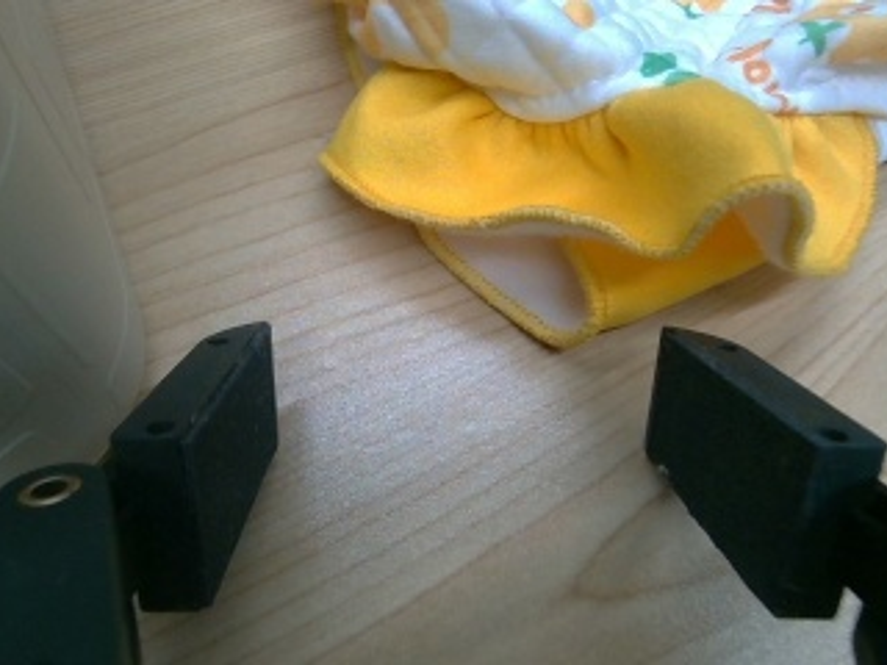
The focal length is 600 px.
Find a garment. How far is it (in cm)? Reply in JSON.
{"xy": [619, 145], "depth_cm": 10.7}
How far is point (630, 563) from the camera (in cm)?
9.7
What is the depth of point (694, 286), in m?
0.109
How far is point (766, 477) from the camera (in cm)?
6.8
